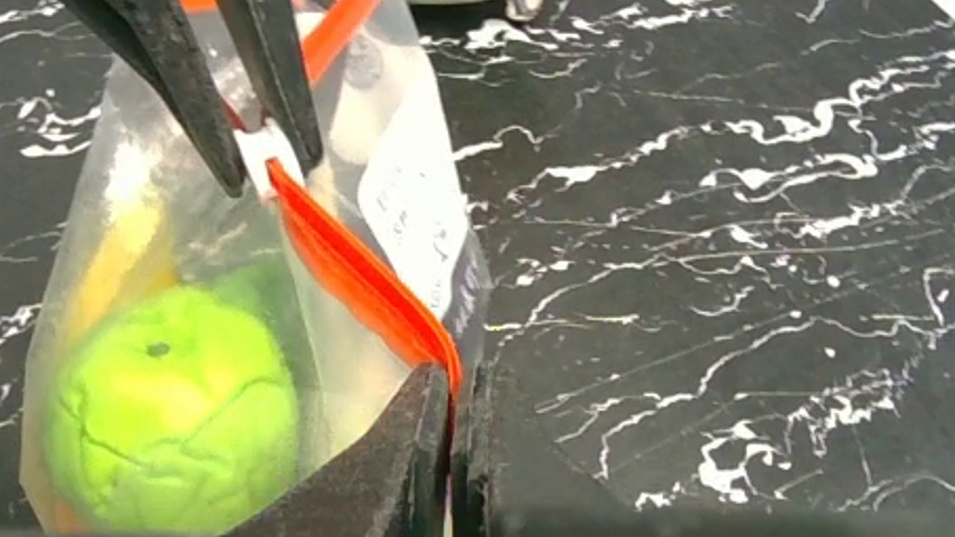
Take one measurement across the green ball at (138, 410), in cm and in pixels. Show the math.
Physical size ~ 6.3 cm
Endpoints: (51, 410), (295, 410)
Size in the image = 295 - 51 = 244 px
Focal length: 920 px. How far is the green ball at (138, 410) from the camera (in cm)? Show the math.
Depth = focal length * physical size / size in the image = 920 * 6.3 / 244 = 23.8 cm
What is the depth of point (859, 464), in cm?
43.3
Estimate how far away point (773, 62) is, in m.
0.613
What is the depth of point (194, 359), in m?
0.232
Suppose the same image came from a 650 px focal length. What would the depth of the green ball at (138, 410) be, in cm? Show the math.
Depth = focal length * physical size / size in the image = 650 * 6.3 / 244 = 16.8 cm
